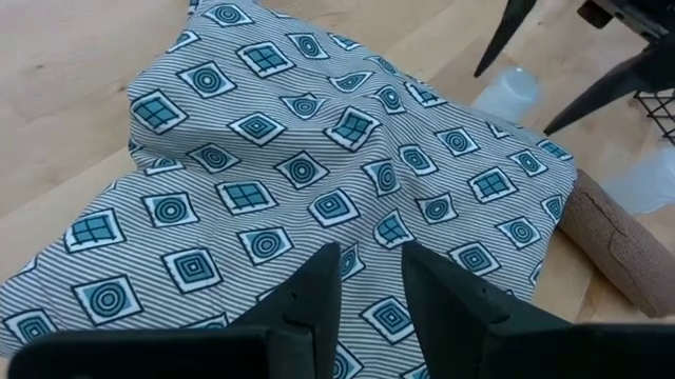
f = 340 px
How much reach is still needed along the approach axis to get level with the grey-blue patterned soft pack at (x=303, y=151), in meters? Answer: 0.053 meters
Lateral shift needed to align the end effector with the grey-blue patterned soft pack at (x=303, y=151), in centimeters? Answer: Left by 2.7 centimeters
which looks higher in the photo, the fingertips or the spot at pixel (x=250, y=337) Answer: The fingertips
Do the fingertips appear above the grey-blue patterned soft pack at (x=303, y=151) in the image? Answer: No
